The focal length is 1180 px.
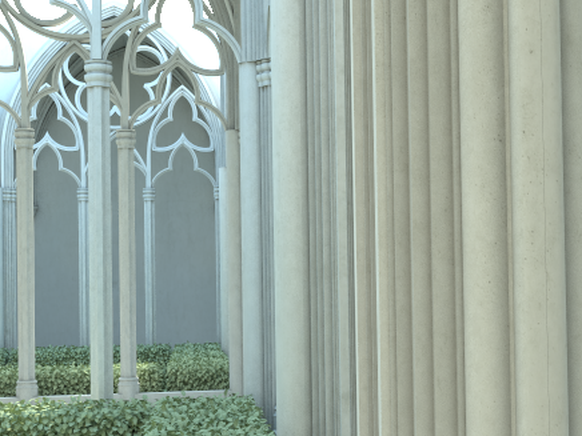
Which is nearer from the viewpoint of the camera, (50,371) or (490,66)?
(490,66)

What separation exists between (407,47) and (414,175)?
1.07ft

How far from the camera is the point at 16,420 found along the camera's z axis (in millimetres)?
10096

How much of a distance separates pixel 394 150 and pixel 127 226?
517 inches

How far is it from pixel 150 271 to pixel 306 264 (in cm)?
1780

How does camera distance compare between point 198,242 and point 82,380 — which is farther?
point 198,242

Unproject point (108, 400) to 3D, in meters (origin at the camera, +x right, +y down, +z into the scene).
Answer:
(-1.69, 1.71, 11.24)

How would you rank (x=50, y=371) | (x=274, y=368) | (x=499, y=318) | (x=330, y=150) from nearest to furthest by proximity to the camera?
(x=499, y=318)
(x=330, y=150)
(x=274, y=368)
(x=50, y=371)

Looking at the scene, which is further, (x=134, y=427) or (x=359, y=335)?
(x=134, y=427)

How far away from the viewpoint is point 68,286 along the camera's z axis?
1115 inches

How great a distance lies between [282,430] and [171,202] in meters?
22.1

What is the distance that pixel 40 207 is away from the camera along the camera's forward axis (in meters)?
28.4

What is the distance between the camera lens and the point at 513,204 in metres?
2.79

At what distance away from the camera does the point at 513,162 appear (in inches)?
110

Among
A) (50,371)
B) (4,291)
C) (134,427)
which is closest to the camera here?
(134,427)

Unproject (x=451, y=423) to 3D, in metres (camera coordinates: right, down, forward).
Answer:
(0.40, 0.51, 2.88)

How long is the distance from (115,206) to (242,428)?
2073cm

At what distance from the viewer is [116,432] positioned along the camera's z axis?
10.3 m

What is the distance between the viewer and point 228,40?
11.5 m

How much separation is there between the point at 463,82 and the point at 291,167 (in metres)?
3.91

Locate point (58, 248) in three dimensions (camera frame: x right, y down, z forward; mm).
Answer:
(-5380, 731, 28360)

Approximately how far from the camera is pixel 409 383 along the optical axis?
9.69 feet

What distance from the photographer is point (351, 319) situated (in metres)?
6.57
